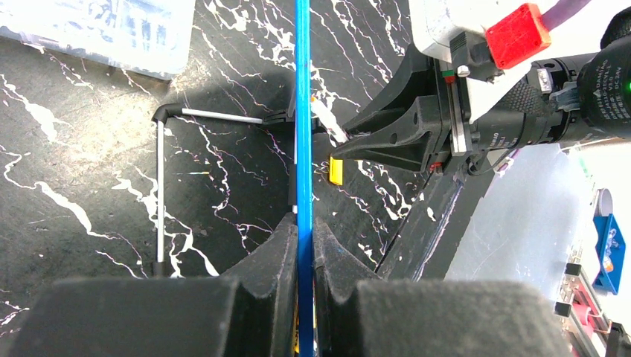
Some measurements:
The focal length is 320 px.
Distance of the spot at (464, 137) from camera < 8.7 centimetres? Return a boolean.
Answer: False
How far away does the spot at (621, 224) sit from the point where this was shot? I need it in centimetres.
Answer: About 101.5 centimetres
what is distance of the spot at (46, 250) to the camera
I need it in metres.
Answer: About 0.229 metres
